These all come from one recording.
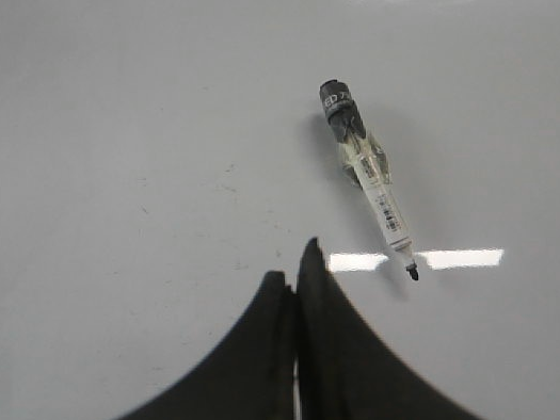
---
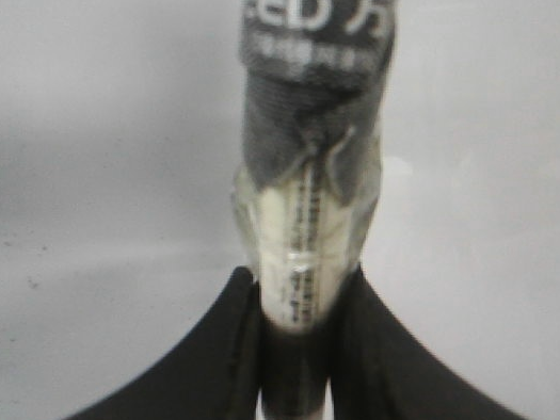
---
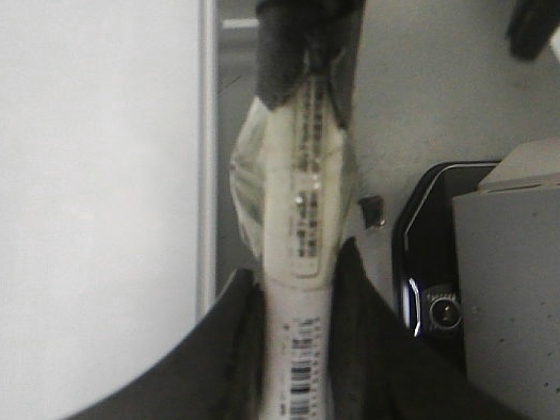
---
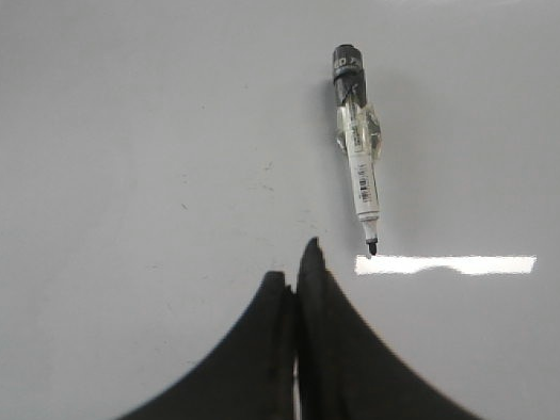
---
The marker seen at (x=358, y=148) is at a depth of 326 millimetres.
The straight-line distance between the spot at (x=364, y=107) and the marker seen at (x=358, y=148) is 27 millimetres.
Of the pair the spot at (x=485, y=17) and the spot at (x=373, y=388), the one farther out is the spot at (x=485, y=17).
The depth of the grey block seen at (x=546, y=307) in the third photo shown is 596 millimetres.
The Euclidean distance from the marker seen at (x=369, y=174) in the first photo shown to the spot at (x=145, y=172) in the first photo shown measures 150 millimetres.
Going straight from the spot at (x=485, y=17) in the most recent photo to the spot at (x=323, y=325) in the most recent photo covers 333 millimetres.
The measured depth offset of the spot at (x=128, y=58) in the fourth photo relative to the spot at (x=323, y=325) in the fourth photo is 285 millimetres.
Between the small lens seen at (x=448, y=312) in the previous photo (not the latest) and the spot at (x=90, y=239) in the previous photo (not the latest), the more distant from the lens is the small lens seen at (x=448, y=312) in the previous photo (not the latest).
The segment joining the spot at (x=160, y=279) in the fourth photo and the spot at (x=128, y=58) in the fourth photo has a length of 162 millimetres.
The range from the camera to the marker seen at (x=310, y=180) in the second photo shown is 76 millimetres.
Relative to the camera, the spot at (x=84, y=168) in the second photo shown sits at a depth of 151 millimetres.
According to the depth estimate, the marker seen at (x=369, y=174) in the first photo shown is 325 millimetres from the camera.
